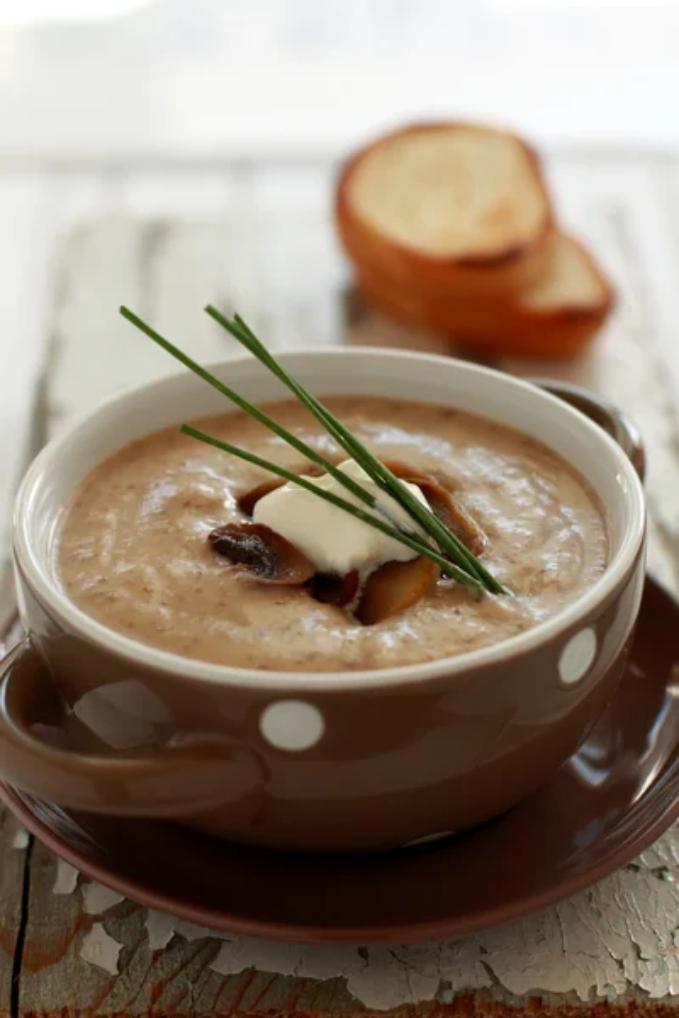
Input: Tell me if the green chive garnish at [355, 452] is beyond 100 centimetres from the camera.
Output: no
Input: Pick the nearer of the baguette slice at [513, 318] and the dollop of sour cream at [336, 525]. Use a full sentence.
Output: Of the baguette slice at [513, 318] and the dollop of sour cream at [336, 525], the camera is closer to the dollop of sour cream.
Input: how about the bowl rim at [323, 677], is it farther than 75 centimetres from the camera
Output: no
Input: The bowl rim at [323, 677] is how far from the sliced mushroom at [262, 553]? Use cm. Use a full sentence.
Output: The actual distance between the sliced mushroom at [262, 553] and the bowl rim at [323, 677] is close to 5 centimetres.
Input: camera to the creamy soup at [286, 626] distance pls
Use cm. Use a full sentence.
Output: The camera is separated from the creamy soup at [286, 626] by 41 centimetres.
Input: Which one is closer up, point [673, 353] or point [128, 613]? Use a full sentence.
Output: Checking point [673, 353] against point [128, 613], the one with less depth is point [128, 613].
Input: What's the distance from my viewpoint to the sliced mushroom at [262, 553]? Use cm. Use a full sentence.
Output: The sliced mushroom at [262, 553] lies at roughly 43 centimetres from the camera.
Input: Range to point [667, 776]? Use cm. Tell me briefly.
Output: Point [667, 776] appears at a camera distance of 43 centimetres.
